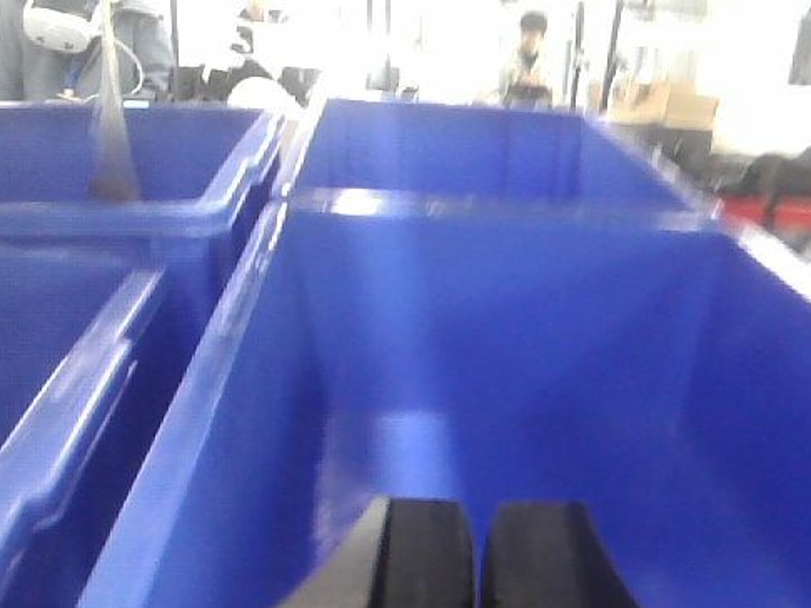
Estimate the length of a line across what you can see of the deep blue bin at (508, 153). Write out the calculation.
Physical size ≈ 34.4 cm
Endpoints: (292, 147), (644, 158)
Size in pixels = √((644 - 292)² + (158 - 147)²) = 352 px
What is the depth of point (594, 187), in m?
0.945
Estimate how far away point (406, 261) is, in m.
0.608
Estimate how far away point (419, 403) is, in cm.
65.5
